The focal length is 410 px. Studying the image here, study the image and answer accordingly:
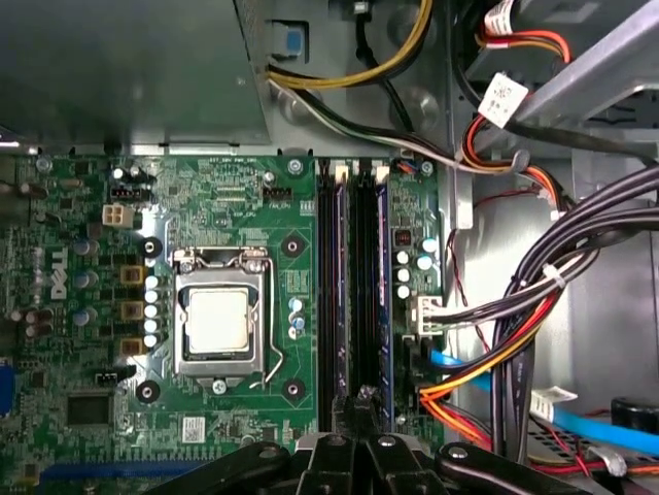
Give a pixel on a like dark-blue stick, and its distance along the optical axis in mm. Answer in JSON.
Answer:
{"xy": [340, 299], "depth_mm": 214}

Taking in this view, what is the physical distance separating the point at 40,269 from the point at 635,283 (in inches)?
13.53

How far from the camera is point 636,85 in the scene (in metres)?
0.137

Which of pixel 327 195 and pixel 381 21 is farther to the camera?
pixel 381 21

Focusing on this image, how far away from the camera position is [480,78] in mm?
232

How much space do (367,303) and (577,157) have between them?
121 mm

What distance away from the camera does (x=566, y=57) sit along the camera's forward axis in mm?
154

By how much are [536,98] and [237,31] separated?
0.354ft

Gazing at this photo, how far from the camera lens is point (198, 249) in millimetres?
213

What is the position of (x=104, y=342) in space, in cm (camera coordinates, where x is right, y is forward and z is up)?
(-11.6, 20.9, -4.6)

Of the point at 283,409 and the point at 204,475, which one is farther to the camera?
the point at 283,409

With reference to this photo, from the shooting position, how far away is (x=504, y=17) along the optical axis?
0.561 ft

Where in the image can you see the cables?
(534, 309)

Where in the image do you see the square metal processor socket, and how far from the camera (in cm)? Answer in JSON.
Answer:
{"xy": [219, 321], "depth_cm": 20.8}

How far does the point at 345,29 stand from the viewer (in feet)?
0.785

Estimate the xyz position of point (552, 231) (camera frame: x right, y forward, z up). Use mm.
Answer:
(97, 176, 9)

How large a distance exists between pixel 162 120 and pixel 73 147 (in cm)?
6.8

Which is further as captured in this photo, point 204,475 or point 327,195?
point 327,195

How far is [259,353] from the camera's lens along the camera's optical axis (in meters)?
0.210

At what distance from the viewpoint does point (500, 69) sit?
0.223 m
